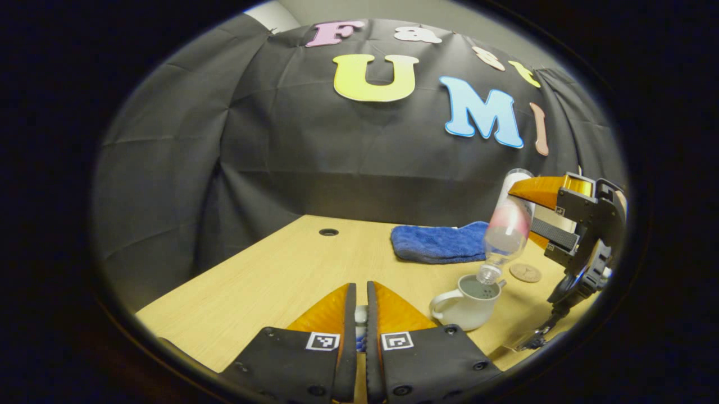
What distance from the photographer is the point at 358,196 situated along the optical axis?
63.4cm

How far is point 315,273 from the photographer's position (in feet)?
1.013

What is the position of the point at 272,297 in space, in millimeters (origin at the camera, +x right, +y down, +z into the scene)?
(-133, 156, 217)

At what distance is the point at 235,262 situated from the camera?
0.289 metres

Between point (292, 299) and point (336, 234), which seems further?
point (336, 234)

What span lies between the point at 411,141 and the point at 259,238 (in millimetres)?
742

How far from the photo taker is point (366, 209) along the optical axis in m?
0.646

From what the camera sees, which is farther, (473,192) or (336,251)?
(473,192)

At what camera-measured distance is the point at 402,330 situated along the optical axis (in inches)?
2.76

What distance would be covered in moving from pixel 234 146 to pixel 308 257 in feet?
1.969

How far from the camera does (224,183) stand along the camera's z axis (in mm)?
597

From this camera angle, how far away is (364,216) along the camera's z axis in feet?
2.151

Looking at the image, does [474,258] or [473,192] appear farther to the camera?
[473,192]

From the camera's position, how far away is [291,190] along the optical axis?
0.641m

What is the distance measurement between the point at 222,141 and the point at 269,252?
61.0cm

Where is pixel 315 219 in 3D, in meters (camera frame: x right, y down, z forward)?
(-0.162, 0.052, 0.649)

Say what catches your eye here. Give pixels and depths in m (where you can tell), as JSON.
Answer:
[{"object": "small white teapot lid", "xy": [360, 315]}, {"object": "folded blue towel", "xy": [438, 242], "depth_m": 0.405}, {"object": "round wooden coaster", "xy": [525, 273]}, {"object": "wooden table", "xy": [281, 275], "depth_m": 0.283}, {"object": "clear water bottle", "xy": [507, 226]}]

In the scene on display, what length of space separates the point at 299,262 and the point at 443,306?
28.2cm
